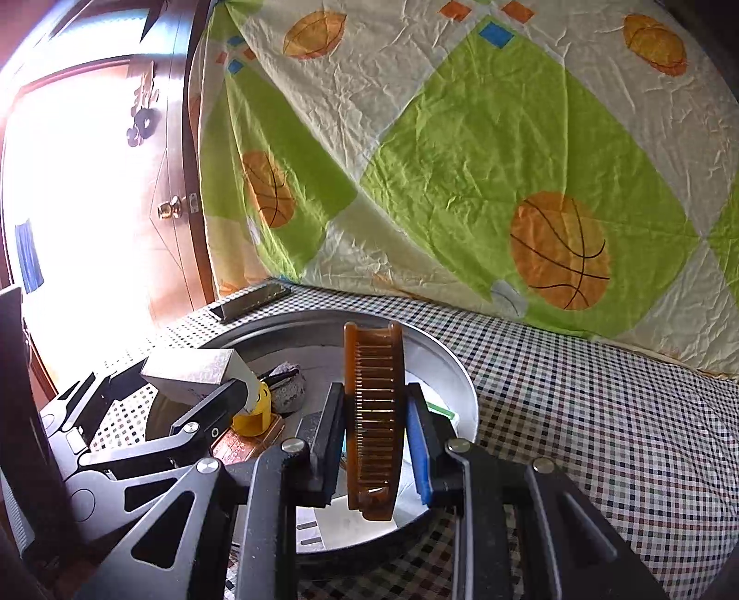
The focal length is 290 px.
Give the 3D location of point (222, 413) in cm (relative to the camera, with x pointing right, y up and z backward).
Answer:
(-7.4, -4.7, -11.9)

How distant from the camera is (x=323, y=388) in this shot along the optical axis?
0.954 ft

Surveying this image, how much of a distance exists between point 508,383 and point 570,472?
13.3cm

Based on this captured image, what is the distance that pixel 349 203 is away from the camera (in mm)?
446

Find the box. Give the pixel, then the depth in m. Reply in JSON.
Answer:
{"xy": [194, 366], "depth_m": 0.143}

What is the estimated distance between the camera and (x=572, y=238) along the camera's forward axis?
0.948ft

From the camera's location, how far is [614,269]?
0.889 feet

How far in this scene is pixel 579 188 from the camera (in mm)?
255

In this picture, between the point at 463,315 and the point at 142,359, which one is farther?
the point at 463,315

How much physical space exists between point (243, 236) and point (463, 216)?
498mm

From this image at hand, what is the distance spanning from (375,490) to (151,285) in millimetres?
1295

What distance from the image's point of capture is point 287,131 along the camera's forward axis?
421mm

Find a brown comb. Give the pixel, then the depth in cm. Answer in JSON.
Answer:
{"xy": [373, 416], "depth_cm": 10.7}

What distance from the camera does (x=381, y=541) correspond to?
0.345ft

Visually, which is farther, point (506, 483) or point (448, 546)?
point (448, 546)

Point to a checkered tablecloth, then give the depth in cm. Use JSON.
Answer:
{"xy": [577, 393], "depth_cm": 26.0}

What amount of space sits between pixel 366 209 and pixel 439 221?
0.420ft

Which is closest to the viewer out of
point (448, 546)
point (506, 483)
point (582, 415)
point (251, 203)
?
point (506, 483)

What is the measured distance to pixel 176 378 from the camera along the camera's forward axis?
0.139 meters

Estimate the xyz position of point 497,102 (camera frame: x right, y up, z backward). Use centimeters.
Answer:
(15.7, 27.2, -25.5)
